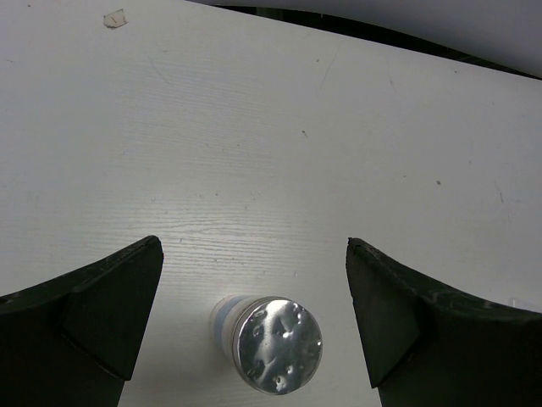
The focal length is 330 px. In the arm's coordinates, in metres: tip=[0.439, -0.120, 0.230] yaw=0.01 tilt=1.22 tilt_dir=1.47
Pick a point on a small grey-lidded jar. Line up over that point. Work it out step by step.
Small grey-lidded jar: pixel (268, 335)
Spot straight below the gripper: (200, 284)
Offset right in the image ≈ 0.028 m
Offset up in the image ≈ -0.042 m
Image right, in the arm's axes = (cos(yaw), sin(yaw)) = (cos(0.01), sin(0.01)) = (1.000, 0.010)
Image up, in the arm's axes = (-sin(yaw), cos(yaw)) = (-0.010, 1.000)
Move = offset right * image right + offset up * image up = 0.028 * (1.000, 0.010) + (-0.042) * (-0.010, 1.000) = (0.028, -0.042) m
New position = tip + move = (0.439, -0.120) + (0.028, -0.042) = (0.467, -0.162) m
Distance to move = sqrt(0.028^2 + (-0.042)^2) = 0.050 m
Lined up to begin with (within 0.02 m)? 0.050 >= 0.02, so no
